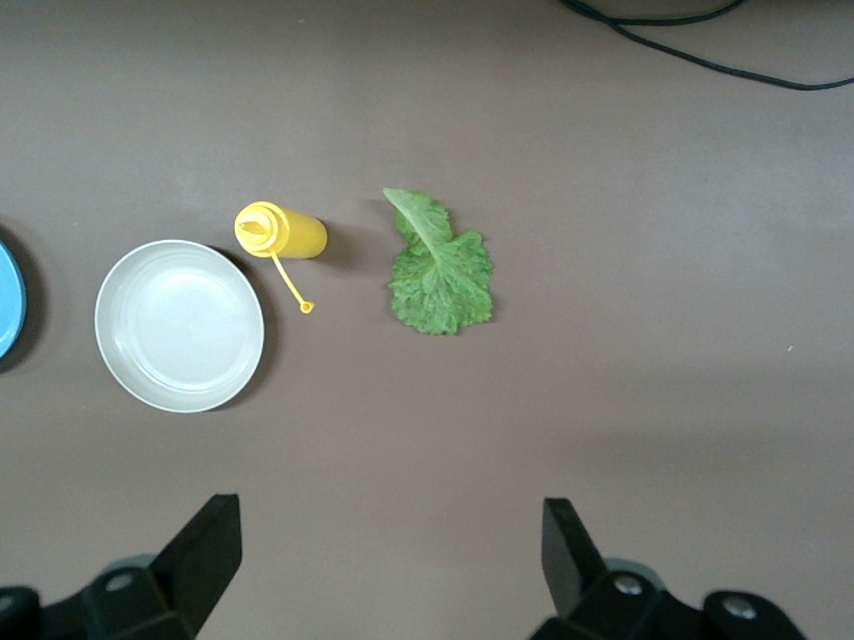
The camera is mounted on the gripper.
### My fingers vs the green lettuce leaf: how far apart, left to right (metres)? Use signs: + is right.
+0.029

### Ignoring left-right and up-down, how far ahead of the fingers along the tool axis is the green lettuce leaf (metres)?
0.401

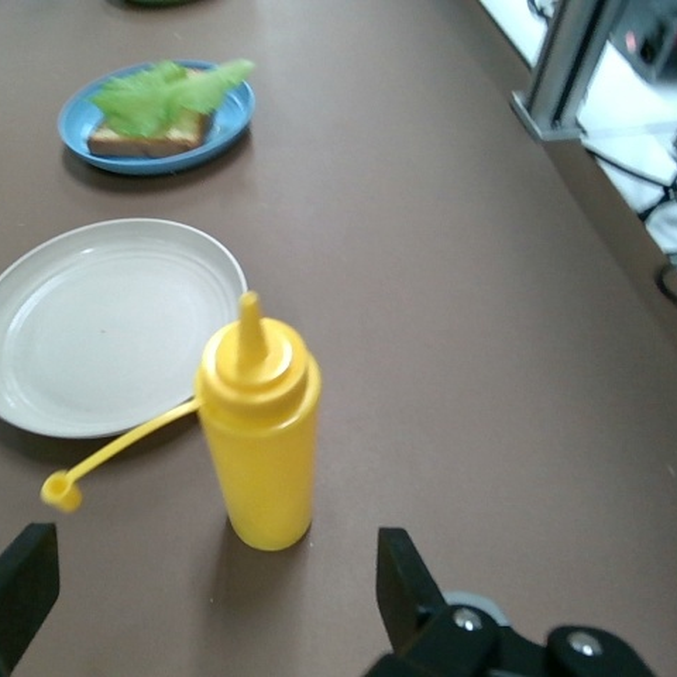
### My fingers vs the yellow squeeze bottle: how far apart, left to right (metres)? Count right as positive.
+0.011

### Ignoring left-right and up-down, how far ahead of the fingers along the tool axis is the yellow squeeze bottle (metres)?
0.022

